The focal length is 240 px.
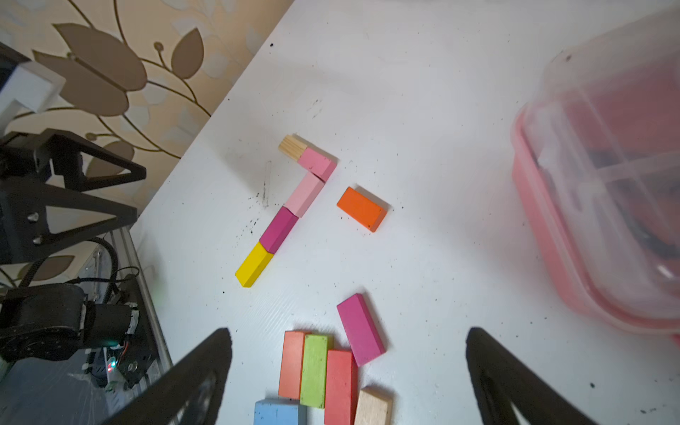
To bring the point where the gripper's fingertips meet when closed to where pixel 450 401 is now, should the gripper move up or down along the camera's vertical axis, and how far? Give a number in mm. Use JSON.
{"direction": "down", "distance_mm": 107}

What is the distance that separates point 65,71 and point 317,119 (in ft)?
1.653

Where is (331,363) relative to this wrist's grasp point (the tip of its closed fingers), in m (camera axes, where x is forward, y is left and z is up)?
(0.151, 0.015, -0.099)

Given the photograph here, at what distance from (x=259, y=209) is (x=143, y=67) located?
442 millimetres

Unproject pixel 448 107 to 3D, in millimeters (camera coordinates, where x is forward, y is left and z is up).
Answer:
(306, -132, 121)

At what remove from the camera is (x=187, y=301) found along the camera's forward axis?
1.287 ft

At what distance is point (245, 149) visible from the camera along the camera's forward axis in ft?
1.533

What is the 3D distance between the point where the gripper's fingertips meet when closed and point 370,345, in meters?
0.162

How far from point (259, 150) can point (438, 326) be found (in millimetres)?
391

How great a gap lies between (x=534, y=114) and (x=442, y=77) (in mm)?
197

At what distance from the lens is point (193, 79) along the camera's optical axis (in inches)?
23.36

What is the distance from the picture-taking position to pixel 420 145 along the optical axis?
0.305m

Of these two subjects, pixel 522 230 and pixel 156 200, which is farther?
pixel 156 200

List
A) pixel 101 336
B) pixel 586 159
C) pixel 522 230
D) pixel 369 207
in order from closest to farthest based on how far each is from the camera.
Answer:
pixel 586 159, pixel 522 230, pixel 369 207, pixel 101 336

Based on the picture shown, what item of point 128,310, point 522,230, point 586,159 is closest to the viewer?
point 586,159

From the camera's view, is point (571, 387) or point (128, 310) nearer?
point (571, 387)

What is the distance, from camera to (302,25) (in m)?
0.541

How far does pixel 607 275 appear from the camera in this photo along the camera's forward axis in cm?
13.5

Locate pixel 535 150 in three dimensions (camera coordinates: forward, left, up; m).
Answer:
(0.171, -0.136, 0.038)

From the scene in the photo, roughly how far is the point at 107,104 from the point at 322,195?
54.3 cm

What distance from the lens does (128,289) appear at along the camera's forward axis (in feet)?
1.557

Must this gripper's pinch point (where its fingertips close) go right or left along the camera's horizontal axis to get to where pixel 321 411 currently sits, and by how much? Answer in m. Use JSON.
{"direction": "left", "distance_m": 0.027}

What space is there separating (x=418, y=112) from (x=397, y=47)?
0.448 ft

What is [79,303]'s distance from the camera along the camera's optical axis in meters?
0.374

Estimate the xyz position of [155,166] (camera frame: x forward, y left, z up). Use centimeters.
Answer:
(62.1, 49.9, 10.2)

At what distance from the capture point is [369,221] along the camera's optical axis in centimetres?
28.5

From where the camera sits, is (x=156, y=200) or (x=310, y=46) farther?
(x=156, y=200)
